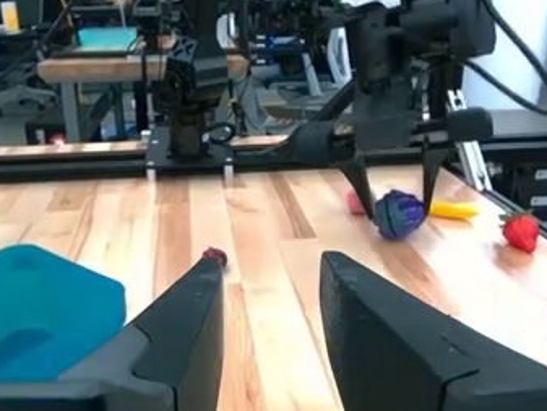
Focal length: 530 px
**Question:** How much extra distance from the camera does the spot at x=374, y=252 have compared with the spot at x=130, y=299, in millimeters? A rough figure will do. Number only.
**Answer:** 95

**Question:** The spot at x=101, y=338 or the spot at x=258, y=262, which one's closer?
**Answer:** spot at x=101, y=338

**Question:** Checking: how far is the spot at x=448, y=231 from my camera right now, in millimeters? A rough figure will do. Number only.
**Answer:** 599

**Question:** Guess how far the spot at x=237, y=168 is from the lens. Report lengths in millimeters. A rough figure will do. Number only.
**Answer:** 767

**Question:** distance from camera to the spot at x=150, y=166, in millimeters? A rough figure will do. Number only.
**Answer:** 728

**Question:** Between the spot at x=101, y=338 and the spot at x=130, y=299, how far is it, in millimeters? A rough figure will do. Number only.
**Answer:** 136

